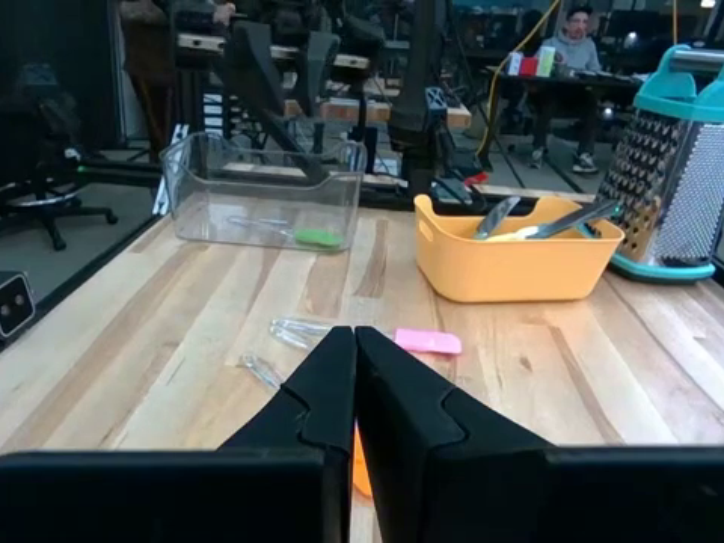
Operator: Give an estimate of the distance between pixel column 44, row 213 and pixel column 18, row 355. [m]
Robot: Approximately 2.729 m
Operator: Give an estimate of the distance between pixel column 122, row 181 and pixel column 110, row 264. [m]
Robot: Approximately 0.335 m
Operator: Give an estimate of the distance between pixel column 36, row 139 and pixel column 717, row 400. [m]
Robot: Approximately 3.129 m
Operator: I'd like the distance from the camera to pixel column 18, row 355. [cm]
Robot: Approximately 37.8 cm
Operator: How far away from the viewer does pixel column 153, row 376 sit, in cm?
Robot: Approximately 37.7 cm
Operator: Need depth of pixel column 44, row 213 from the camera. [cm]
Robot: Approximately 261.5 cm
